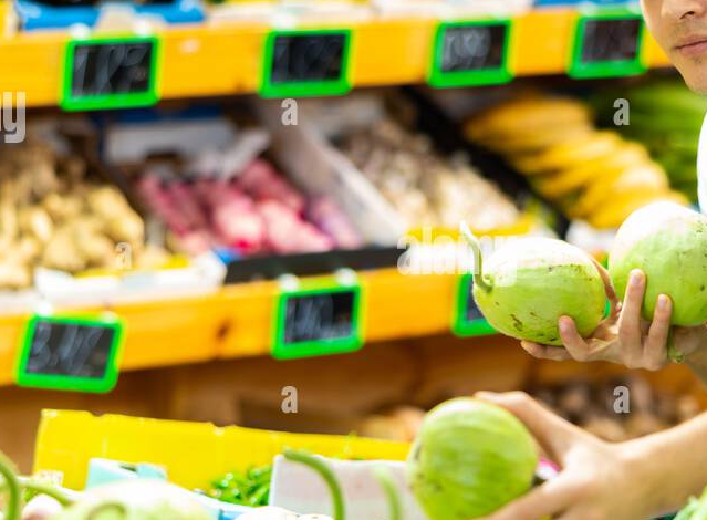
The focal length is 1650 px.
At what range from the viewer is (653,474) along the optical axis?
1.50 meters

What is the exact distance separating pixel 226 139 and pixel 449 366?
0.84 m

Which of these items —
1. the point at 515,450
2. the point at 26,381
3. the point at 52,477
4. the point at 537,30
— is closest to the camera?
the point at 515,450

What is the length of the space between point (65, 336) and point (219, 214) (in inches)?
26.4

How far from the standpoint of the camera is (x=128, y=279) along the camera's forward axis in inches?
143

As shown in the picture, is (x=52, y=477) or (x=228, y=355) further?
(x=228, y=355)

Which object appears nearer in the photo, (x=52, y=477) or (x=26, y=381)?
(x=52, y=477)

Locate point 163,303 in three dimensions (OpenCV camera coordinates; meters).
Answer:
(-0.41, 0.09, 3.58)

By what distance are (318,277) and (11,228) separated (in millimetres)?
689

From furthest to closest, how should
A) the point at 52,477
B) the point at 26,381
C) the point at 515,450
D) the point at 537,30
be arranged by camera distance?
the point at 537,30
the point at 26,381
the point at 52,477
the point at 515,450

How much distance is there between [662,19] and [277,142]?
2290 millimetres

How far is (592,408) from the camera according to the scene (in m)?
4.56

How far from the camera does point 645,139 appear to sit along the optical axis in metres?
4.66

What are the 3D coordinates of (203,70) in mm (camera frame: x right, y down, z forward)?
(-326, -412, 3633)

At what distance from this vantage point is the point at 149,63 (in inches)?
140

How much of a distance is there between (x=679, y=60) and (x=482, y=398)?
0.79m

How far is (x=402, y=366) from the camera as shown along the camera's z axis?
4350mm

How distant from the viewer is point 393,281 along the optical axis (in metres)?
3.80

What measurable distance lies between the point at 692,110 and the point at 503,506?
3.26 meters

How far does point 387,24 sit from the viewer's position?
12.5 feet

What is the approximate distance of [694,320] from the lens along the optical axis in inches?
86.0

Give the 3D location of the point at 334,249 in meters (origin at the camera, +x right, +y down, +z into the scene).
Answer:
(-0.04, -0.02, 3.86)

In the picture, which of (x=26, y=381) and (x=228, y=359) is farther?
(x=228, y=359)
